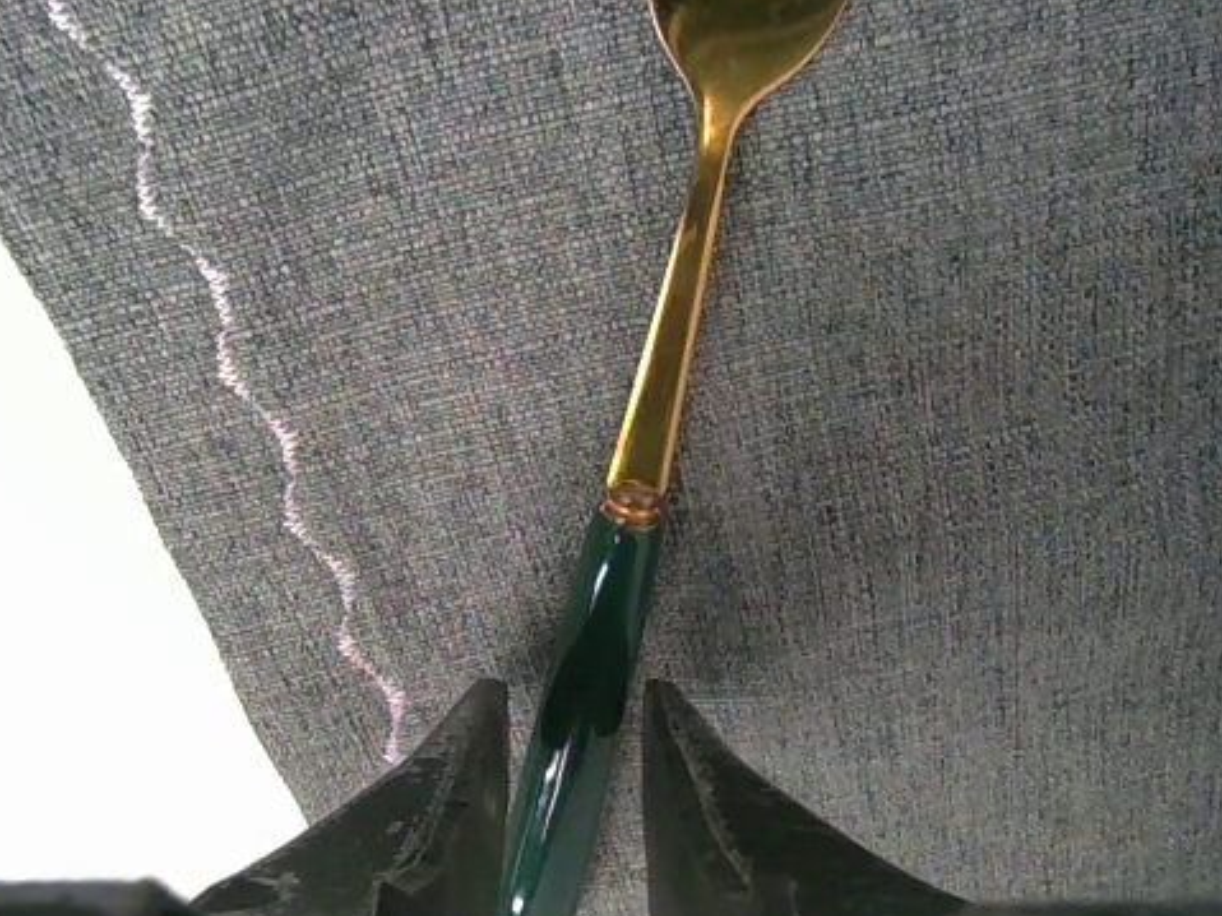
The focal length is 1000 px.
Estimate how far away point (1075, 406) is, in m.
0.139
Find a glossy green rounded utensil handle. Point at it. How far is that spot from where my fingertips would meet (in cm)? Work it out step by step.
Where the fingertips would meet: pixel (572, 697), depth: about 14.9 cm
Glossy green rounded utensil handle: pixel (562, 782), depth: about 15.4 cm
Ahead = object depth - fingertip depth = 15.4 - 14.9 = 0.5 cm
Right of the fingertips: about -0.2 cm
Down from the fingertips: about 1.4 cm
Total distance = sqrt(ahead^2 + right^2 + down^2) = sqrt(0.5^2 + (-0.2)^2 + 1.4^2) = 1.5 cm
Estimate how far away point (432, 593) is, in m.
0.150
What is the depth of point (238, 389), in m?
0.134
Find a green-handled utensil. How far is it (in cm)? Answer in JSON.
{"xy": [738, 34], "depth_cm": 11.5}
